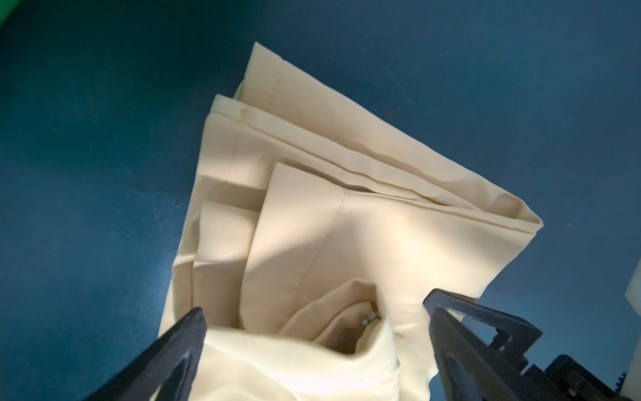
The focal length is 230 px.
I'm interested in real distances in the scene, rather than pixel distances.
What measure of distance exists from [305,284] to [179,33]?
0.427 ft

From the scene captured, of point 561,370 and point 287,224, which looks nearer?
point 287,224

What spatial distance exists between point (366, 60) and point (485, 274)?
0.146m

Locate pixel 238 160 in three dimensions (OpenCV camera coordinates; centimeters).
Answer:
(-4.0, -1.8, 11.1)

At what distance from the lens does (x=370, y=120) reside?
0.130 m

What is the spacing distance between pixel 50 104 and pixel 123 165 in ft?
0.117

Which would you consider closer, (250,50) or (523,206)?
(250,50)

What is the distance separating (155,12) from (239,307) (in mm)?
134

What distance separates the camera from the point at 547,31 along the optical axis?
0.143 m

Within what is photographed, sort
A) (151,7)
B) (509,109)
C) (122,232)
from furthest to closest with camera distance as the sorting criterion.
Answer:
(509,109) > (122,232) > (151,7)

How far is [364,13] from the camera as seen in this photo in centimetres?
11.7

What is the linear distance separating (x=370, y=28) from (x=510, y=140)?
0.121m

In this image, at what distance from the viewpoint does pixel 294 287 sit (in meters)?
0.124

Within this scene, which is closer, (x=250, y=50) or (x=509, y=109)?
(x=250, y=50)

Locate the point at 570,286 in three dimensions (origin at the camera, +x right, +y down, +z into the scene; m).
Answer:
(0.234, 0.075, 0.222)

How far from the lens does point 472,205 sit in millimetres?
148

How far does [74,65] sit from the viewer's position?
98 mm

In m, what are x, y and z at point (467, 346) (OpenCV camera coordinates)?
(0.047, 0.044, 0.076)

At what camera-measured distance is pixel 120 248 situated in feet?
0.406

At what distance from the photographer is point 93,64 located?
0.325 feet

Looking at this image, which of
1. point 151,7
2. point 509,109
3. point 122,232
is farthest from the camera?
point 509,109

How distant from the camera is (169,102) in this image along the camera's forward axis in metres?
0.110

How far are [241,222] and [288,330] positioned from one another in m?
0.056
